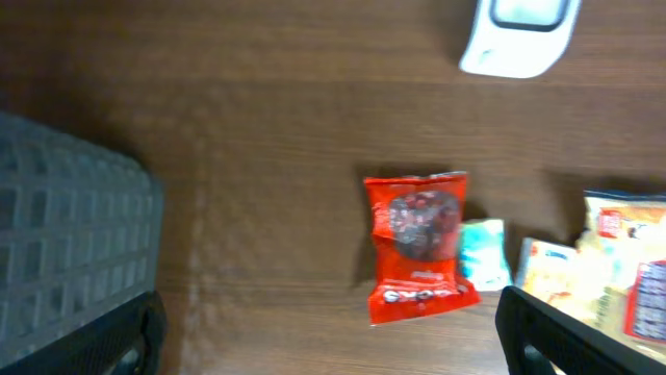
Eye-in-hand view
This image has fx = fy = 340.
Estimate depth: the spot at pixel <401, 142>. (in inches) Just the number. 15.9
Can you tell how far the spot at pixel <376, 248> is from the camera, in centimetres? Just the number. 39.3
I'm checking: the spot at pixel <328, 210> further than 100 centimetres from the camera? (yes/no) No.
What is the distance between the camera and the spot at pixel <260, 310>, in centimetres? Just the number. 41.0
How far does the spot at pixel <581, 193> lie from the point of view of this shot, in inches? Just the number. 15.0
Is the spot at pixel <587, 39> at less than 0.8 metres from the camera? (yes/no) Yes.
